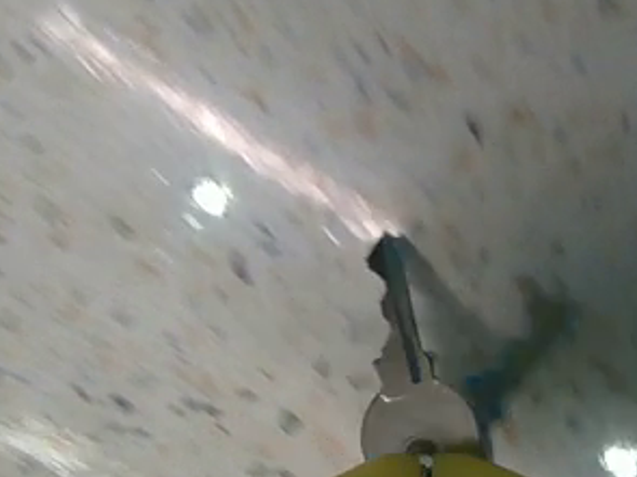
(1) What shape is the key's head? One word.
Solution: Round
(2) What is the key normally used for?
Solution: It is used to open or close a lock.
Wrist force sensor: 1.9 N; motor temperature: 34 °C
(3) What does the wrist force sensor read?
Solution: The wrist force sensor reads 1.9 N.
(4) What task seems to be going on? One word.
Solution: Grasping
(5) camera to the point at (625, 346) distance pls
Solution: I'd estimate 9.8 centimeters.
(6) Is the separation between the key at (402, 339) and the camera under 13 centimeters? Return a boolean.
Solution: True
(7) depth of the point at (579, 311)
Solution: 9.8 centimeters.
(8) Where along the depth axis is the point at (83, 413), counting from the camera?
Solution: Roughly 12.9 centimeters from the viewpoint.
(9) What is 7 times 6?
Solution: It is 42.
